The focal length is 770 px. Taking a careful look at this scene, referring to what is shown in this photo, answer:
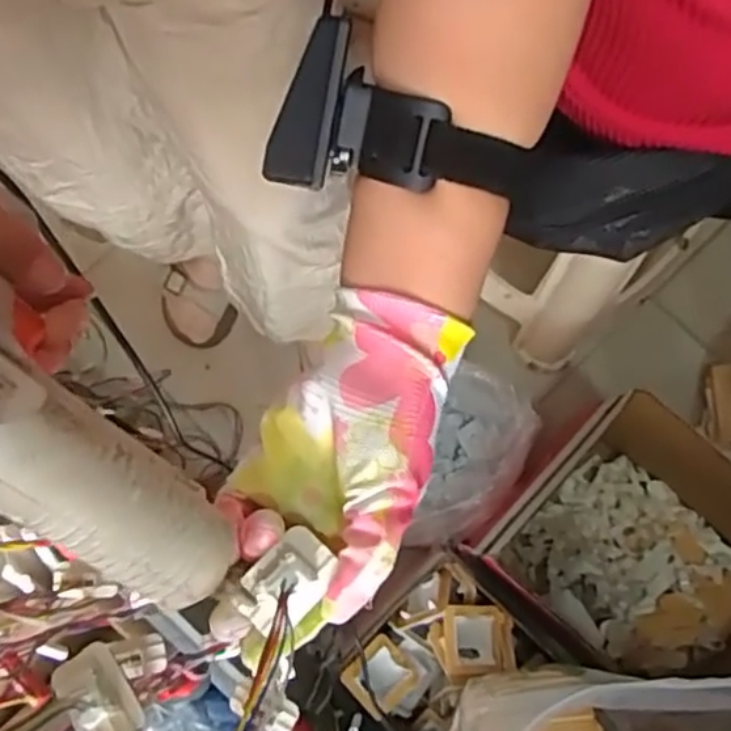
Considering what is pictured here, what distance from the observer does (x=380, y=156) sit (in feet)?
1.05

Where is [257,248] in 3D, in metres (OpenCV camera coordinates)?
(-0.101, -0.107, 0.714)

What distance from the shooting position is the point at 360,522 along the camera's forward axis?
31.4 cm

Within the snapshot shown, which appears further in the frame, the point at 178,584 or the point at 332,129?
the point at 332,129

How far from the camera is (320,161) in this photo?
0.34 meters

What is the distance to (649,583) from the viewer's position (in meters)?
0.99

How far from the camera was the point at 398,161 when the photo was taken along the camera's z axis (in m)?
0.32

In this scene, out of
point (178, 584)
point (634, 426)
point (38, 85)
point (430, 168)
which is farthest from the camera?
point (634, 426)

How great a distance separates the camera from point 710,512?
39.64 inches

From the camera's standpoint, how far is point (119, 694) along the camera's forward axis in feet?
1.10

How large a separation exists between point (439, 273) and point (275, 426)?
10.1cm

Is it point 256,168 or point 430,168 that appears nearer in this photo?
point 430,168

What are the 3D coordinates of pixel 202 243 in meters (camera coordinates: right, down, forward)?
(-0.214, -0.158, 1.006)

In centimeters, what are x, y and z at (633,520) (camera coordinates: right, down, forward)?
(35.4, 20.7, 101.4)

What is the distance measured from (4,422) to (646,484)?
0.96 m

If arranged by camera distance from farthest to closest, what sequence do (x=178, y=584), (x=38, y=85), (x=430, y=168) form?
1. (x=38, y=85)
2. (x=430, y=168)
3. (x=178, y=584)

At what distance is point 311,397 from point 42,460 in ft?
0.42

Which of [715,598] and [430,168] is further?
[715,598]

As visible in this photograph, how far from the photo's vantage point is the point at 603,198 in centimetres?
60.3

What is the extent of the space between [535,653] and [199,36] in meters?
0.69

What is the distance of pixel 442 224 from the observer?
31.9 centimetres

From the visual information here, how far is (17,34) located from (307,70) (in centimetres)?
29.6

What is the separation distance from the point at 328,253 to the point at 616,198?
287 millimetres
